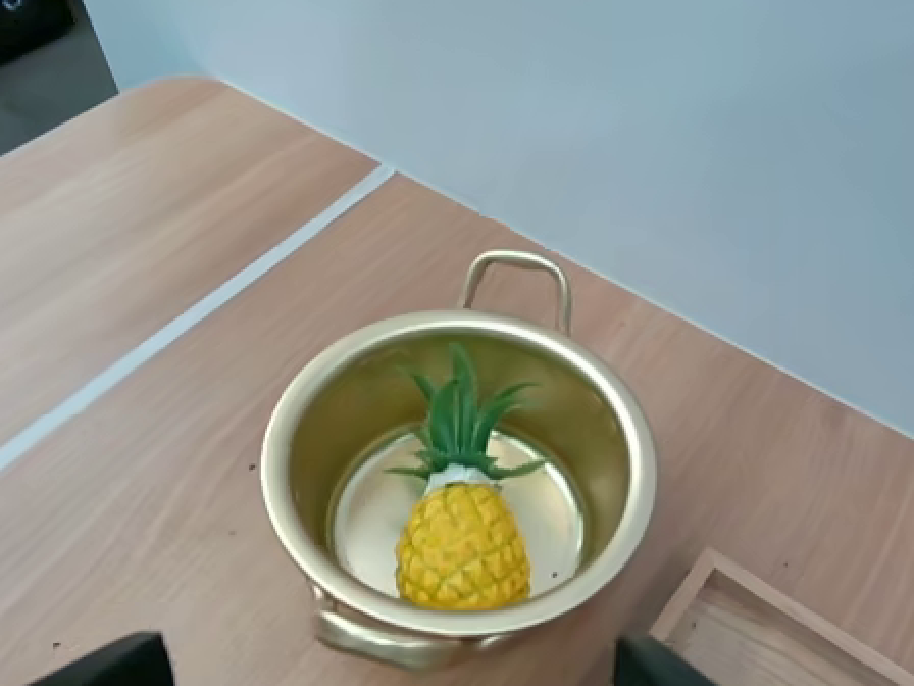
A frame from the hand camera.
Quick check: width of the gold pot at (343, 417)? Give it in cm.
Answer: Something like 16.1 centimetres.
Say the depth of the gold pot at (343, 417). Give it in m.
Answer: Maybe 0.378 metres.
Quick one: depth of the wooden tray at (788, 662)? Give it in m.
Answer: That's 0.351 metres.
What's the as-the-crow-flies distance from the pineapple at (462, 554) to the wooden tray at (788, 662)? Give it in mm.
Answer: Looks like 157 millimetres.
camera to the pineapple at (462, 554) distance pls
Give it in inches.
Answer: The camera is 12.6 inches from the pineapple at (462, 554).
